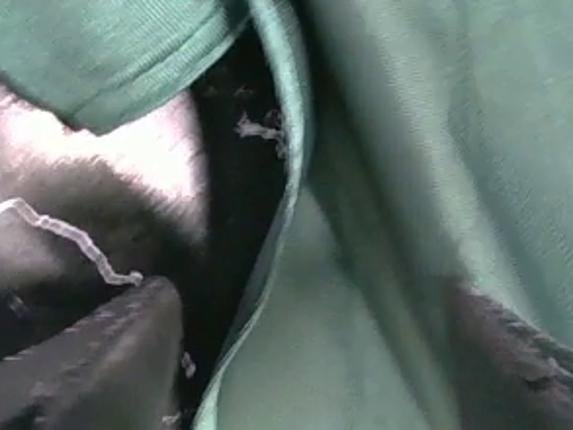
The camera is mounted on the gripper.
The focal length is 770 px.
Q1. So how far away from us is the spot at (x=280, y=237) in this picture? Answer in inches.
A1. Approx. 6.2 in.

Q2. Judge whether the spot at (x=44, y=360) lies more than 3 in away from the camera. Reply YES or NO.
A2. YES.

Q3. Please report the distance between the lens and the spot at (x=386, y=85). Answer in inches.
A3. Approx. 5.8 in.

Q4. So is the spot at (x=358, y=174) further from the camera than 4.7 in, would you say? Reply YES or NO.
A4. YES.

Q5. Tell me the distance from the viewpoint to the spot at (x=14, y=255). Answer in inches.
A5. Approx. 5.5 in.

